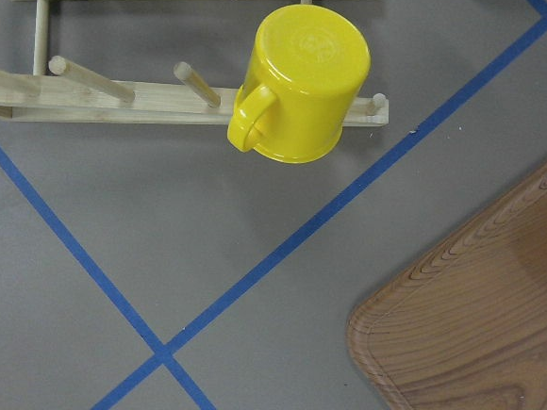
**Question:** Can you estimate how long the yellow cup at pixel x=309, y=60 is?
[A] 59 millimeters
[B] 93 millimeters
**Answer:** [B]

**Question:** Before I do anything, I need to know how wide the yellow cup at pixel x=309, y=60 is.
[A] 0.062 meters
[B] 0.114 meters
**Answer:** [A]

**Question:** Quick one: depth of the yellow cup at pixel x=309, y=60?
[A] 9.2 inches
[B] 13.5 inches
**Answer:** [A]

